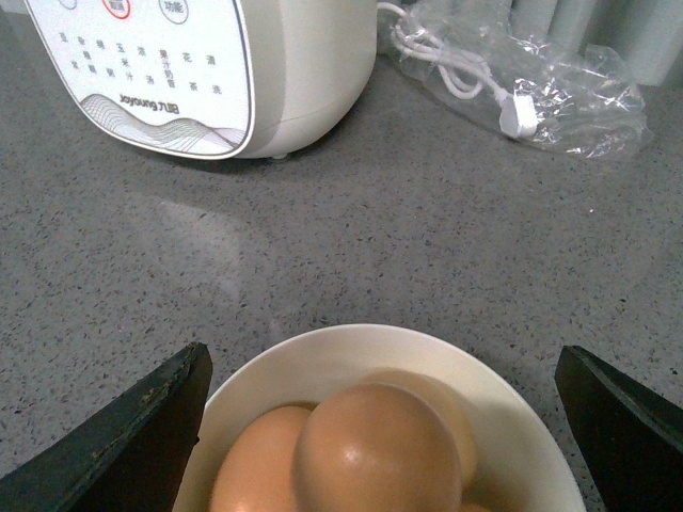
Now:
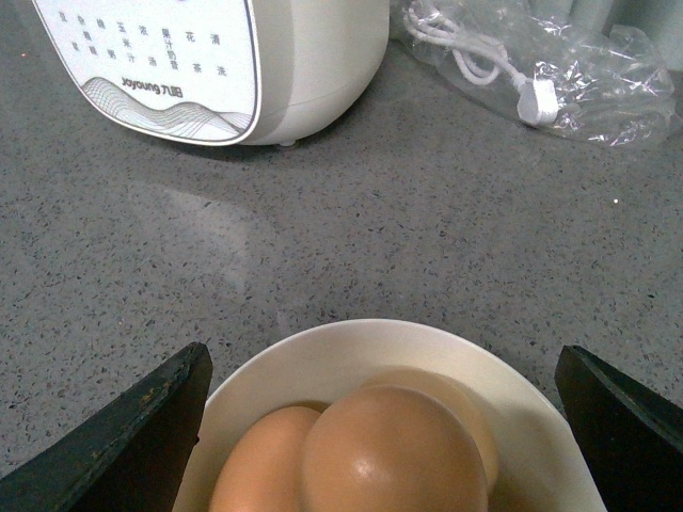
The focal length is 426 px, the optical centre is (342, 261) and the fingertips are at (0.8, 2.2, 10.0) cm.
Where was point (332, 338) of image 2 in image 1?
[323, 342]
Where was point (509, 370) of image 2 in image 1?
[487, 370]
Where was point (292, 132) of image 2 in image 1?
[284, 146]
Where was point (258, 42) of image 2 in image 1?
[252, 62]
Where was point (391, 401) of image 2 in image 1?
[375, 396]
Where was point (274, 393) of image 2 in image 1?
[268, 395]
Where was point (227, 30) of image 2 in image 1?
[223, 52]
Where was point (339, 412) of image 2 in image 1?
[329, 406]
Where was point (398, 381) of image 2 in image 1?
[383, 380]
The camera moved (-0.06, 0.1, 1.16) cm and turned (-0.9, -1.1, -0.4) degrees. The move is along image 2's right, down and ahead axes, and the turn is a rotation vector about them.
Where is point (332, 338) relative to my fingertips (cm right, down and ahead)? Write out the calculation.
In image 1: (323, 342)
Lens distortion: small
Without the rotation = (323, 342) rotated by (0.9, 1.1, 0.4) degrees = (331, 335)
Shift in y = 335 - 338 = -3 px, too small to triangulate
Estimated depth ≈ 14.3 cm
Right of the camera = (x - centre x) × depth / focal length = (332 - 342) × 14.3 / 426 = -0.3 cm
Down from the camera = (y - centre y) × depth / focal length = (338 - 261) × 14.3 / 426 = 2.6 cm
Offset = (right, down, depth) - fingertips = (-0.3, 2.6, 14.3) - (0.8, 2.2, 10.0) = (-1.1, 0.4, 4.3) cm
Would the fingertips close on that exact spot? no
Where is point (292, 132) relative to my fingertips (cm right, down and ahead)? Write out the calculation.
In image 1: (284, 146)
Lens distortion: small
Without the rotation = (284, 146) rotated by (0.9, 1.1, 0.4) degrees = (293, 139)
Shift in y = 139 - 132 = 7 px, too small to triangulate
Estimated depth ≈ 28.4 cm
Right of the camera = (x - centre x) × depth / focal length = (292 - 342) × 28.4 / 426 = -3.3 cm
Down from the camera = (y - centre y) × depth / focal length = (132 - 261) × 28.4 / 426 = -8.6 cm
Offset = (right, down, depth) - fingertips = (-3.3, -8.6, 28.4) - (0.8, 2.2, 10.0) = (-4.1, -10.8, 18.4) cm
Would the fingertips close on that exact spot? no
